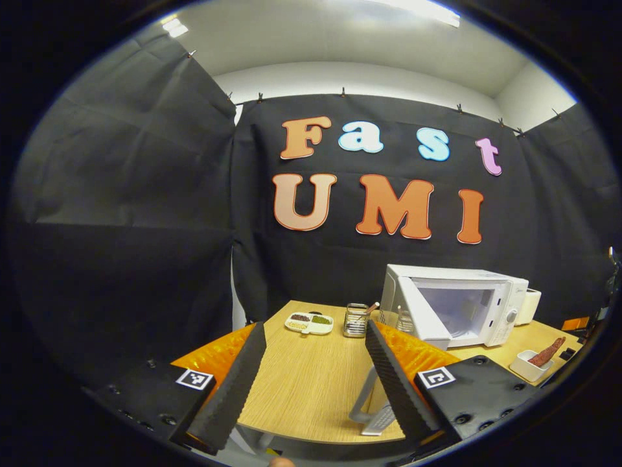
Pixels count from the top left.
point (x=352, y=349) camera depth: 0.49 m.
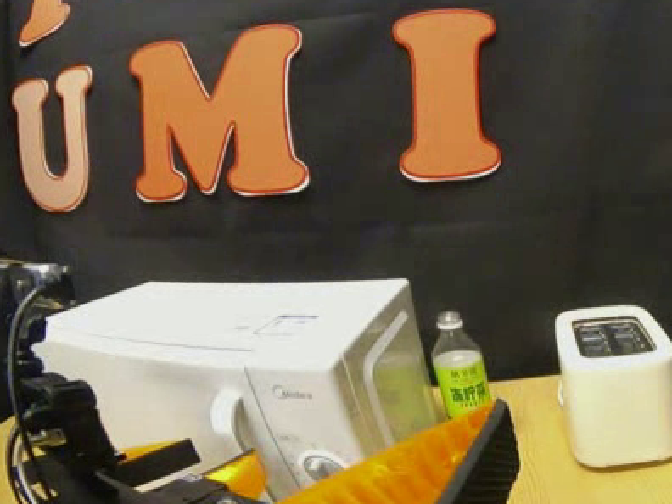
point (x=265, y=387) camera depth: 0.44 m.
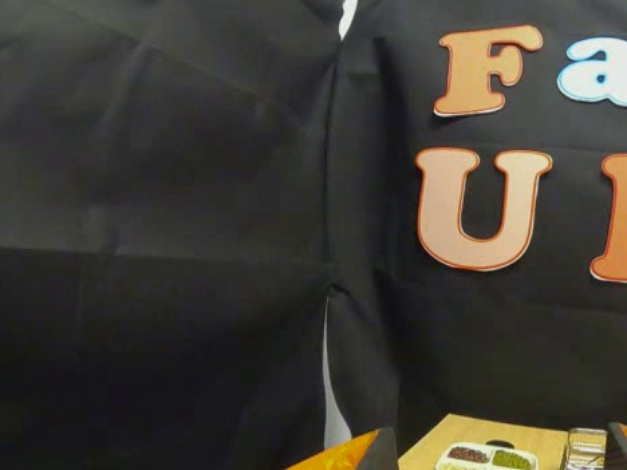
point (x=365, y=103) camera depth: 1.16 m.
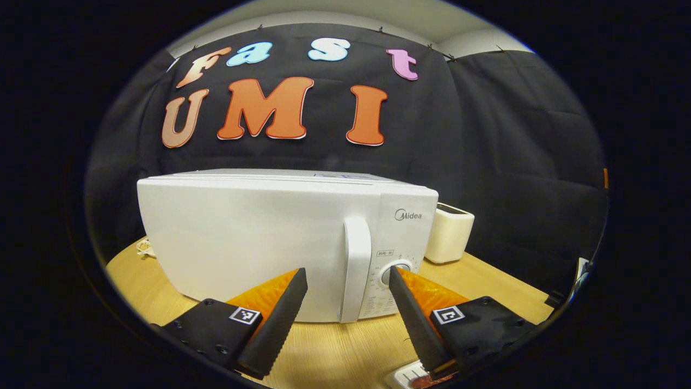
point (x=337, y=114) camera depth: 0.62 m.
